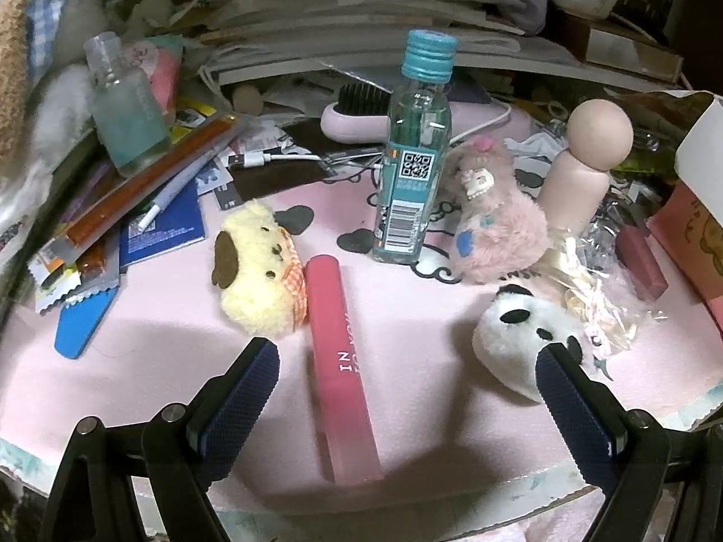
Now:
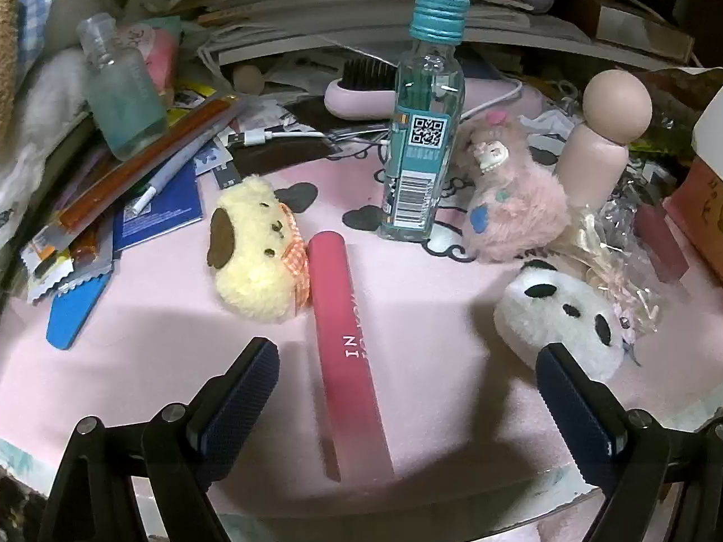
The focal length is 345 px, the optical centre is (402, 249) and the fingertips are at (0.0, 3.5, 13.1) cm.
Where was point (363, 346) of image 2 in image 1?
[355, 361]
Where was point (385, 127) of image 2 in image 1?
[378, 151]
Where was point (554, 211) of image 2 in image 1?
[535, 237]
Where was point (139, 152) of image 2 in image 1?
[143, 170]
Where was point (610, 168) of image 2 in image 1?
[592, 194]
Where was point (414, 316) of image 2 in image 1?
[402, 334]
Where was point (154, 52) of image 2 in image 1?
[157, 71]
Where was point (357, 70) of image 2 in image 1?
[352, 95]
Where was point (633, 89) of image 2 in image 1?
[614, 118]
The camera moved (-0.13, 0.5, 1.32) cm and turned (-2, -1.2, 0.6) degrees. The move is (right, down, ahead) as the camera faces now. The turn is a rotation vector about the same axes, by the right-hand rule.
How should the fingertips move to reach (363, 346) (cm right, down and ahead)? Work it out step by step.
Same point in image 1: (355, 361)
Lens distortion: small
With the camera's turn undone = (355, 361) rotated by (2, 1.2, -0.6) degrees = (364, 348)
Shift in y = 348 − 346 = 2 px, too small to triangulate
Depth ≈ 11.7 cm
Right of the camera = (x − centre x) × depth ÷ focal length = (363 − 402) × 11.7 ÷ 345 = -1.3 cm
Down from the camera = (y − centre y) × depth ÷ focal length = (346 − 249) × 11.7 ÷ 345 = 3.3 cm
Offset = (right, down, depth) − fingertips = (-1.3, 3.3, 11.7) − (0.0, 3.5, 13.1) = (-1.3, -0.2, -1.4) cm
Between the fingers? yes
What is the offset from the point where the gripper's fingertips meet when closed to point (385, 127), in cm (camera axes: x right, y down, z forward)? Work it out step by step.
Same point in image 1: (378, 151)
Lens distortion: too large to triangulate
Depth ≈ 24.1 cm
Right of the camera ≈ -1.3 cm
Down from the camera ≈ -8.9 cm
Offset = (right, down, depth) − fingertips = (-1.3, -8.9, 24.1) − (0.0, 3.5, 13.1) = (-1.3, -12.4, 11.0) cm
Between the fingers? no
